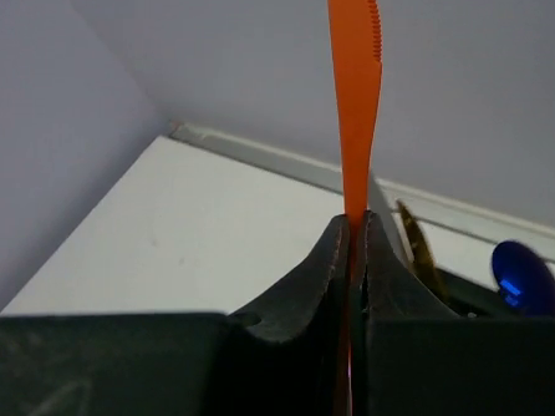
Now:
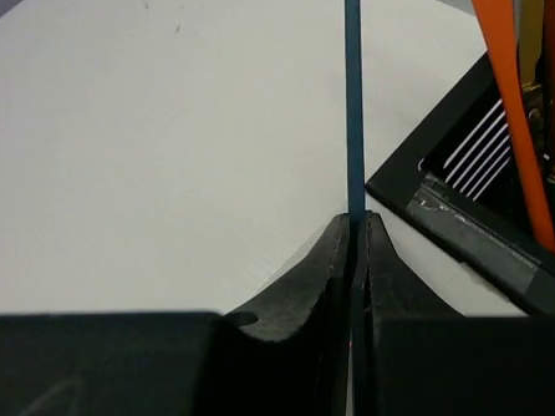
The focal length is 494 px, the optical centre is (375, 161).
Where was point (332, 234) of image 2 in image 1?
on the gripper
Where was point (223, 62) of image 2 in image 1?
[217, 283]
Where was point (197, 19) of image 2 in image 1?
[192, 247]
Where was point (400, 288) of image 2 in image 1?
on the gripper
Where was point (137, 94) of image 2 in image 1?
hidden
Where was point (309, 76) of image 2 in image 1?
hidden
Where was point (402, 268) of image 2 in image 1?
on the gripper
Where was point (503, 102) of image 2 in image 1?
hidden
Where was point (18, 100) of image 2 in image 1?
hidden
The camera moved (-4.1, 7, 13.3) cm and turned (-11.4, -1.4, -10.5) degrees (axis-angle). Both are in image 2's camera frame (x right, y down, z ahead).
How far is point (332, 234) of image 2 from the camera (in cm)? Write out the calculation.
Match in image 1: it moves with the camera, so can't triangulate
Estimated depth ≈ 12.5 cm
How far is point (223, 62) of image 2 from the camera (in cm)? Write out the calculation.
Match in image 1: (217, 283)
Lens distortion: small
Without the rotation = (217, 283) rotated by (11.4, 1.4, 10.5) degrees = (223, 154)
Disparity in y = 154 - 62 = 92 px
Pixels from centre = 154 - 161 = -7 px
Depth = (focal length * move down - pixels from centre * move ahead) / disparity = (494 * 7 - (-7) * 13.3) / 92 = (3458 - (-93.1)) / 92 = 3551.1 / 92 = 38.6 cm
